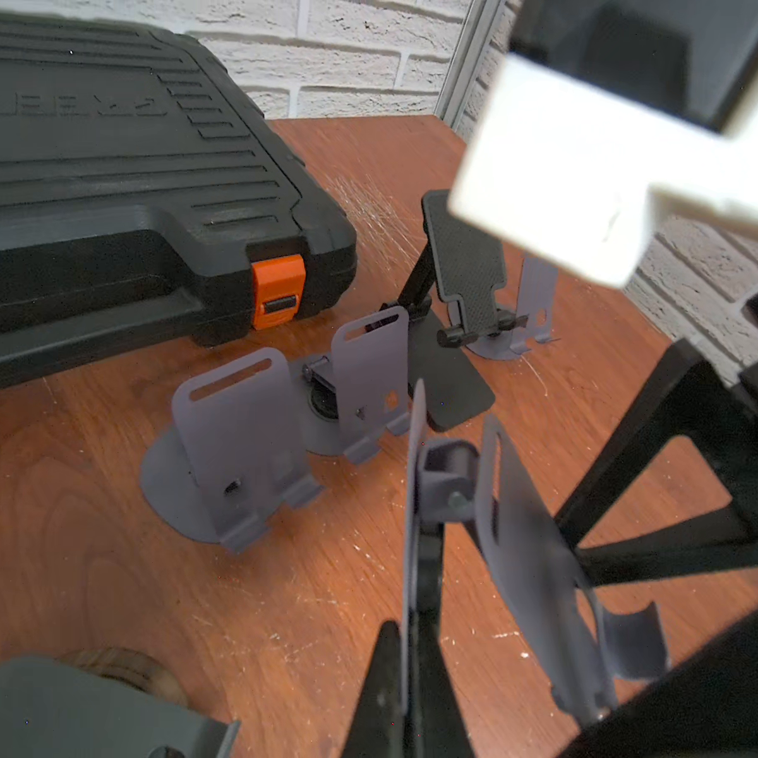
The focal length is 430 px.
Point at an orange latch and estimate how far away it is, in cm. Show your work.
Position in the image: (280, 275)
Edges: (279, 258), (279, 324)
Size in the image = 324 - 258 = 66 px
Real size: about 4.4 cm
Distance = focal length * real size / size in the image = 430 * 4.4 / 66 = 28.7 cm
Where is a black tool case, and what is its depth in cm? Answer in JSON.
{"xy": [57, 187], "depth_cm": 23.8}
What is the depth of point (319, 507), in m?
0.271
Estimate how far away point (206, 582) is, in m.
0.230
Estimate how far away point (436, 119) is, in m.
0.672
